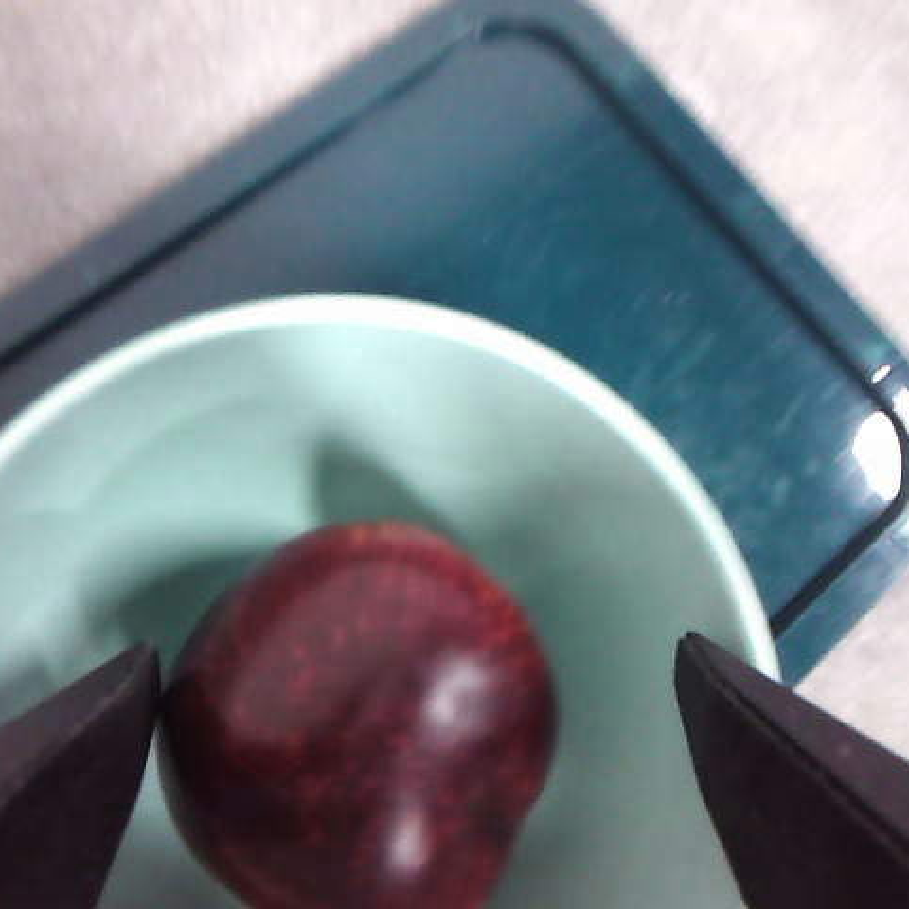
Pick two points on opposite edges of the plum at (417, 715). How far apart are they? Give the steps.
Physical size ~ 5.4 cm
Endpoints: (163, 715), (555, 715)
Size in the image = 555 - 163 = 392 px
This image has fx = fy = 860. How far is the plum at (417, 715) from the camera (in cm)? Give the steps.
Distance from the camera = focal length * physical size / size in the image = 860 * 5.4 / 392 = 11.8 cm
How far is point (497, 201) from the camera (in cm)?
19.3
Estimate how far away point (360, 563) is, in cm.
12.1
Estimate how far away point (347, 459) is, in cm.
16.9
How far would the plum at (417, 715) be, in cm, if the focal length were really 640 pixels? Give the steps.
Distance from the camera = focal length * physical size / size in the image = 640 * 5.4 / 392 = 8.8 cm
